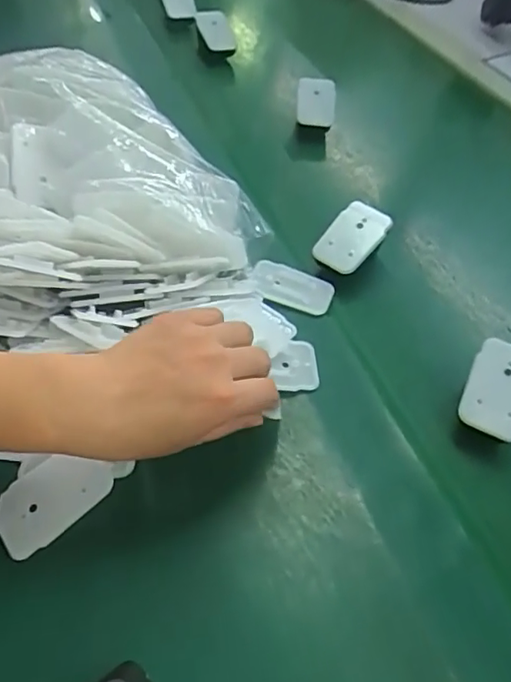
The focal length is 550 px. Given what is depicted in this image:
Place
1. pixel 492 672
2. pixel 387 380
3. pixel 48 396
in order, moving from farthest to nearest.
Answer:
pixel 387 380
pixel 492 672
pixel 48 396

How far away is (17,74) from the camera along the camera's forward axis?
432 millimetres

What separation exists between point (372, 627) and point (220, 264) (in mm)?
257

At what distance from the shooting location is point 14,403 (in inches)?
10.60

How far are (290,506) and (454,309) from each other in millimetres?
223

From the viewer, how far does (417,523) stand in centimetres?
32.7

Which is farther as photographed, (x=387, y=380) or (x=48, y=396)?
(x=387, y=380)

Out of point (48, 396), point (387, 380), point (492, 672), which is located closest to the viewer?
point (48, 396)

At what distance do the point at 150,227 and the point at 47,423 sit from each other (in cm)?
17.5

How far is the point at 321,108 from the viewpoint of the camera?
0.612 m

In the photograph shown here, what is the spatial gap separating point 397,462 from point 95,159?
309 mm

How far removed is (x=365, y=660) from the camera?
0.299 metres

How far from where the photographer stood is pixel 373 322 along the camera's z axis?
450 millimetres

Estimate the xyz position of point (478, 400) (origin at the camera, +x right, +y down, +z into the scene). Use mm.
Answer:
(149, 40, 363)

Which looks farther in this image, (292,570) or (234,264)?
(234,264)

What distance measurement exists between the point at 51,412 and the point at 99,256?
157 mm

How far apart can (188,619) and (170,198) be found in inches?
10.82

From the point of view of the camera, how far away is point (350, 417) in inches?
14.87

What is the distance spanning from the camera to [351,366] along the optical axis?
41.0 centimetres

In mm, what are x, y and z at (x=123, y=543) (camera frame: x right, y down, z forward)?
(-77, 119, 319)

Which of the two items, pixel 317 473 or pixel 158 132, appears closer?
pixel 317 473

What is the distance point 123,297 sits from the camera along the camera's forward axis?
0.401 m

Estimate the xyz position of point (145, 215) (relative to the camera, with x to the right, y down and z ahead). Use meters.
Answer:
(-0.079, -0.090, 0.391)
